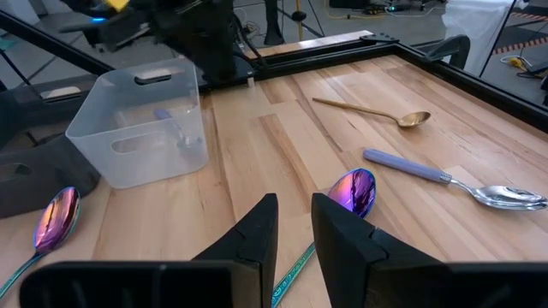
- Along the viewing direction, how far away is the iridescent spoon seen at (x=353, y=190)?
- 259 mm
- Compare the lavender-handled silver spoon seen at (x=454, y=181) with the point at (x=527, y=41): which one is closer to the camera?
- The lavender-handled silver spoon seen at (x=454, y=181)
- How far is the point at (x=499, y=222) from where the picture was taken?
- 253 mm
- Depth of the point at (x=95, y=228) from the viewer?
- 290 mm
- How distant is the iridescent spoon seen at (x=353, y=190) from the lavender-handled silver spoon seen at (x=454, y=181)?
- 124 mm
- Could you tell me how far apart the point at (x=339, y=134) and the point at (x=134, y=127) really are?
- 253 mm
